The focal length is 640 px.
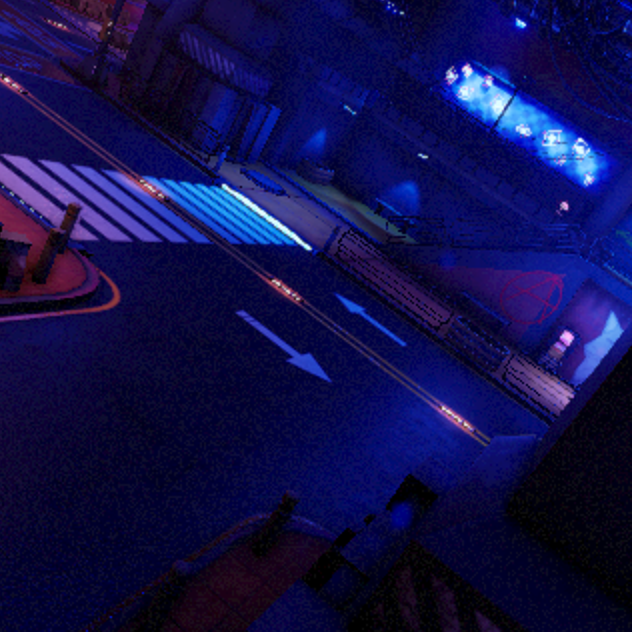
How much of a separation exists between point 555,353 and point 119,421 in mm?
19997

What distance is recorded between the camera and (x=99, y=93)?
2795cm

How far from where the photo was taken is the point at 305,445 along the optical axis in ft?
40.4

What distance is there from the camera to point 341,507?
11.1m

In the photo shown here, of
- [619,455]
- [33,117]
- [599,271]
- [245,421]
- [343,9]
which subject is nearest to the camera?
[619,455]

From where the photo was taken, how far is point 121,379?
11503 mm

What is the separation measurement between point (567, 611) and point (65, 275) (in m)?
11.6

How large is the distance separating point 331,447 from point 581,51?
16.7 m

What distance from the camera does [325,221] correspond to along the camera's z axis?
93.7ft

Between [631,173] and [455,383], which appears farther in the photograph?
[631,173]

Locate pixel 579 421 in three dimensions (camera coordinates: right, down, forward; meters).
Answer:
(1.85, 0.74, 4.19)

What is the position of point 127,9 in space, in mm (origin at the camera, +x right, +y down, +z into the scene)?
(-12392, -20920, 49396)

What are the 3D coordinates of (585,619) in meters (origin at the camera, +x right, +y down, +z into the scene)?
(1.87, 2.12, 4.05)

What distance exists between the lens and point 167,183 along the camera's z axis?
73.6 ft

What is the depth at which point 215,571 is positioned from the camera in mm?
8320

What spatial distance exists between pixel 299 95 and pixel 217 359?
67.5ft

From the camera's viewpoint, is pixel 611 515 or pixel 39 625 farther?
pixel 39 625

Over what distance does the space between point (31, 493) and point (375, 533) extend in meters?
4.69

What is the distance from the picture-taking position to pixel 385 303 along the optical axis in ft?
75.4

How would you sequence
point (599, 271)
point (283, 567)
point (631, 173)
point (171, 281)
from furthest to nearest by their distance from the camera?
point (631, 173)
point (599, 271)
point (171, 281)
point (283, 567)

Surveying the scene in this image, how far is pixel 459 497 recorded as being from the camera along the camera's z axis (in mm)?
4979

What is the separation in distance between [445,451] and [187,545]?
786cm

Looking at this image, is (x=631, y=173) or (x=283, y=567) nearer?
(x=283, y=567)
